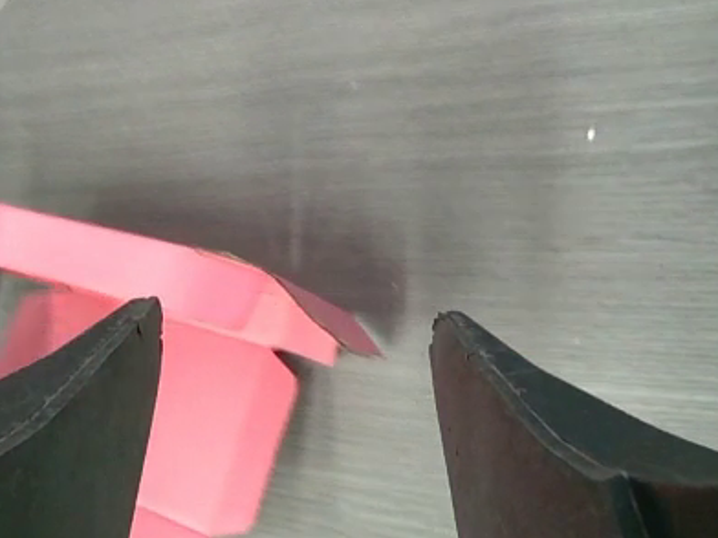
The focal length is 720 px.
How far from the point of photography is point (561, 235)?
0.853 ft

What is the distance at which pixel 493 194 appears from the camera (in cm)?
26.8

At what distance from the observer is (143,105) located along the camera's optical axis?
32.7cm

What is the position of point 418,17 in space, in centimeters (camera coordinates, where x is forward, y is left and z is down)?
(27.4, -2.3, -9.7)

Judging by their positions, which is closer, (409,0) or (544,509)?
(544,509)

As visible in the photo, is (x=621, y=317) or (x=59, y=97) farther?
(x=59, y=97)

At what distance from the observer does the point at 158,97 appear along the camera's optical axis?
1.061 feet

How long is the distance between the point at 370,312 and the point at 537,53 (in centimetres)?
11.6

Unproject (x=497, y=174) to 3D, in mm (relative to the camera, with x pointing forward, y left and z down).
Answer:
(267, -51, -35)

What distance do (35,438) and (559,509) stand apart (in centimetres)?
5.7

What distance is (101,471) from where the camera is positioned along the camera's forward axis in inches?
4.12

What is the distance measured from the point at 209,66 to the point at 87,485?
9.72 inches

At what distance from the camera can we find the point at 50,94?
35.0 cm

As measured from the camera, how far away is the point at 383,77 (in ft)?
0.92

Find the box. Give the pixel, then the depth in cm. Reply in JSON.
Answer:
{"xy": [121, 266], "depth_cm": 24.3}

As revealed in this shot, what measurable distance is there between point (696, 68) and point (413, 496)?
187 millimetres

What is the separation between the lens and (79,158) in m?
0.34

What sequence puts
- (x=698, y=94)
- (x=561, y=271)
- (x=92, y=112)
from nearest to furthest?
(x=698, y=94) < (x=561, y=271) < (x=92, y=112)
